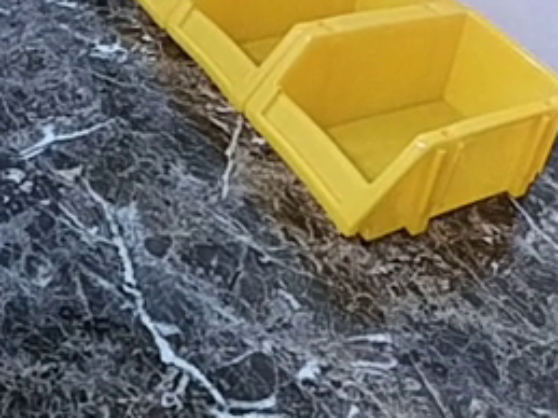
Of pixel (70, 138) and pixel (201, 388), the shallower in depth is pixel (201, 388).
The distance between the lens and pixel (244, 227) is 43.0 cm.
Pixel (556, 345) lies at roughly 39.1 cm from the camera.
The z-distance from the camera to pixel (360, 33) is 46.1 cm.
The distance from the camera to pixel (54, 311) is 36.9 cm.
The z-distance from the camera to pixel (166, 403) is 33.7 cm.
